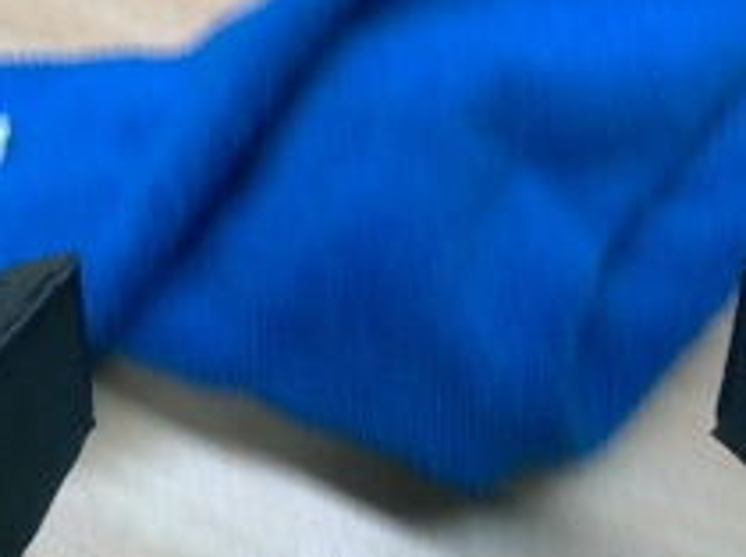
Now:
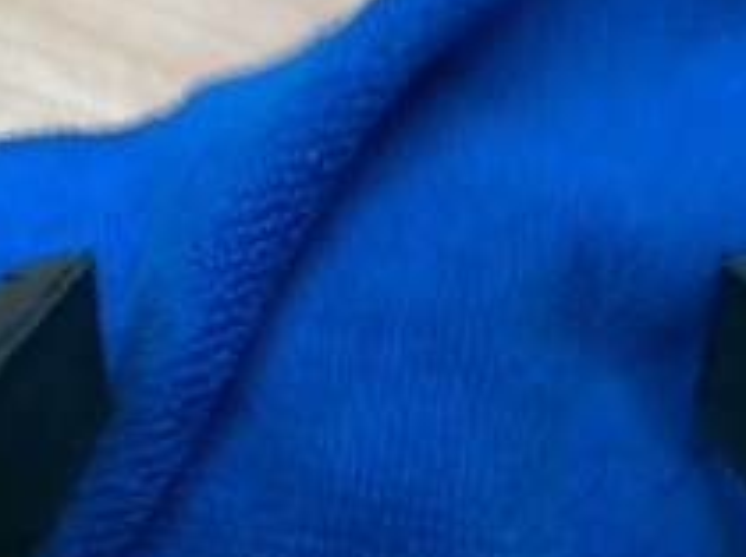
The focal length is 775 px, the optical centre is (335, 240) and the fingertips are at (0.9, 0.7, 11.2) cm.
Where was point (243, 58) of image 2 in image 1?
out of view
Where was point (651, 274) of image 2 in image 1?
[546, 125]
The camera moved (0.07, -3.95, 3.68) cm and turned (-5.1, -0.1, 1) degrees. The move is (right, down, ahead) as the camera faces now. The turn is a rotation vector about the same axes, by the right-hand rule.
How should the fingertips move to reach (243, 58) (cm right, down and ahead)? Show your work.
Same point in image 1: out of view, so can't triangulate
Depth by eye: about 16.6 cm
Right of the camera = (x - centre x) * depth / focal length = (243 - 335) * 16.6 / 775 = -2.0 cm
Down from the camera = (y - centre y) * depth / focal length = (58 - 240) * 16.6 / 775 = -3.9 cm
From the fingertips = (right, down, depth) - fingertips = (-2.0, -3.9, 16.6) - (0.9, 0.7, 11.2) = (-2.9, -4.6, 5.4) cm
Between the fingers? no
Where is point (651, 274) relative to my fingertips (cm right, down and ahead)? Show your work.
Same point in image 1: (546, 125)
Lens distortion: small
Corrected for the turn = (546, 125) rotated by (5.1, 0.1, -1) degrees = (549, 50)
Shift in y = 50 - 274 = -224 px
Pixels from centre = 50 - 240 = -190 px
Depth = (focal length * move down - pixels from centre * move ahead) / shift = (775 * (-3.95) - (-190) * 3.68) / (-224) = (-3061.25 - (-699.2)) / (-224) = -2362.05 / (-224) = 10.5 cm
Right of the camera = (x - centre x) * depth / focal length = (651 - 335) * 10.5 / 775 = 4.3 cm
Down from the camera = (y - centre y) * depth / focal length = (274 - 240) * 10.5 / 775 = 0.5 cm
From the fingertips = (right, down, depth) - fingertips = (4.3, 0.5, 10.5) - (0.9, 0.7, 11.2) = (3.4, -0.2, -0.7) cm
Between the fingers? maybe
